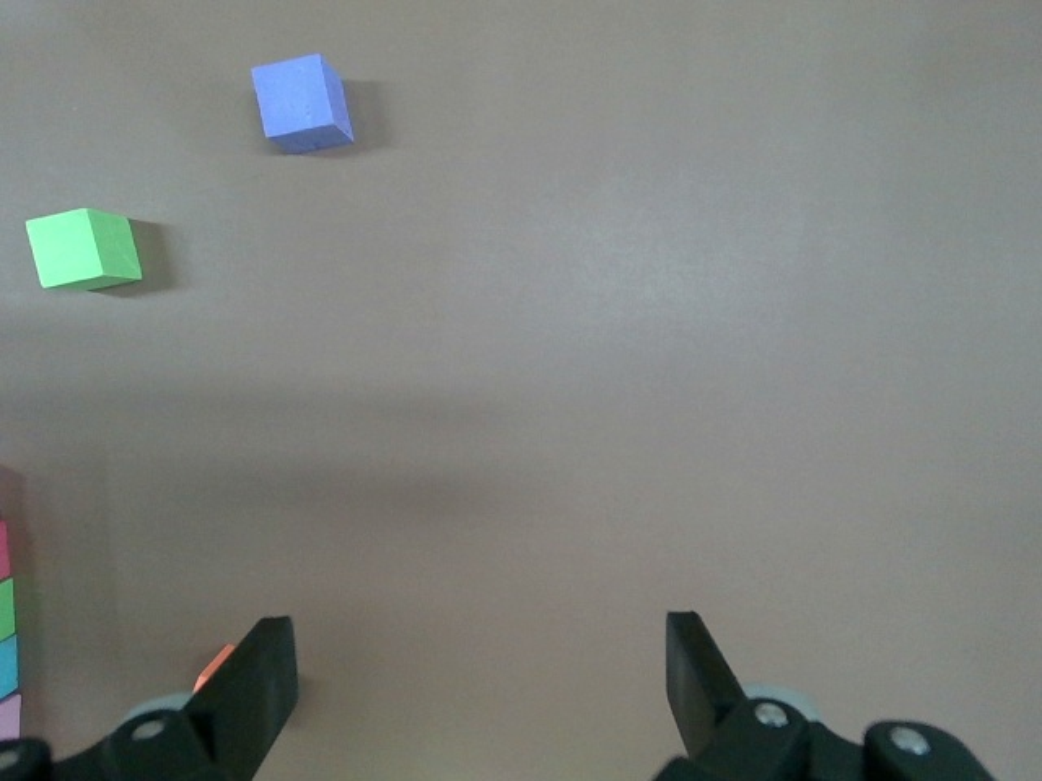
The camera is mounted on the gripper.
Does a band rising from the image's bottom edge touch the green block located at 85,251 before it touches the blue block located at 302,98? yes
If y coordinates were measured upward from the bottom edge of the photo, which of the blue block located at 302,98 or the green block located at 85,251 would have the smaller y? the green block
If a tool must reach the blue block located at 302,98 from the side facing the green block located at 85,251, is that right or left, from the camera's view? left
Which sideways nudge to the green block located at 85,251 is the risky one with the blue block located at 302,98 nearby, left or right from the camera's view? right
